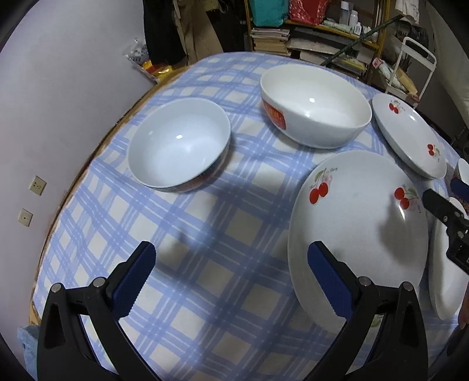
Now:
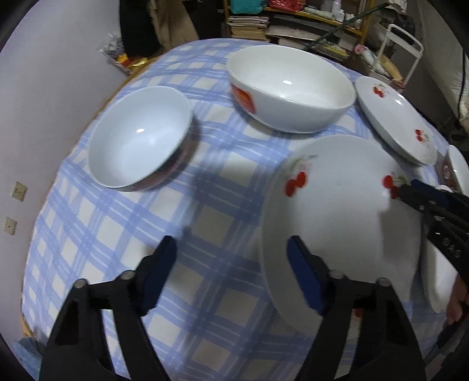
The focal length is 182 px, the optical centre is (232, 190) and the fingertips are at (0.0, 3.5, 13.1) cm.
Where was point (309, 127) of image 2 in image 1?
[332, 143]
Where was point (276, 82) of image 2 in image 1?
[302, 99]
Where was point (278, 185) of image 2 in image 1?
[303, 193]
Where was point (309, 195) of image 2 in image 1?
[329, 204]
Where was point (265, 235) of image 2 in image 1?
[291, 238]
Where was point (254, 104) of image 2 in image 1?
[284, 121]
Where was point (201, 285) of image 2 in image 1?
[230, 280]
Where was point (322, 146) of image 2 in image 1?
[343, 160]
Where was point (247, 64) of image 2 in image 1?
[277, 83]
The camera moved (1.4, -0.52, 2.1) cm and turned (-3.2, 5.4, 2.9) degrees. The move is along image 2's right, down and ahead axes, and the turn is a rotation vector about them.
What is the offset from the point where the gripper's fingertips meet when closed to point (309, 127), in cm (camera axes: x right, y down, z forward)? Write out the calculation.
Match in image 1: (332, 143)
Lens distortion: too large to triangulate
Depth by eye ≈ 14.6 cm
Right of the camera ≈ 7.0 cm
Down from the camera ≈ -5.7 cm
From the fingertips = (right, down, depth) - fingertips = (7.0, -5.7, 14.6) - (0.0, 3.5, 13.1) = (7.0, -9.2, 1.5) cm
Would closing now pinch that exact spot? no
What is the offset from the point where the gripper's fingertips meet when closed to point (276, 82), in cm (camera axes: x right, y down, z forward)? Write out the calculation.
Match in image 1: (302, 99)
Lens distortion: too large to triangulate
Depth by eye ≈ 19.5 cm
Right of the camera ≈ 5.6 cm
Down from the camera ≈ -13.8 cm
From the fingertips = (right, down, depth) - fingertips = (5.6, -13.8, 19.5) - (0.0, 3.5, 13.1) = (5.6, -17.3, 6.4) cm
Would closing now pinch that exact spot? no
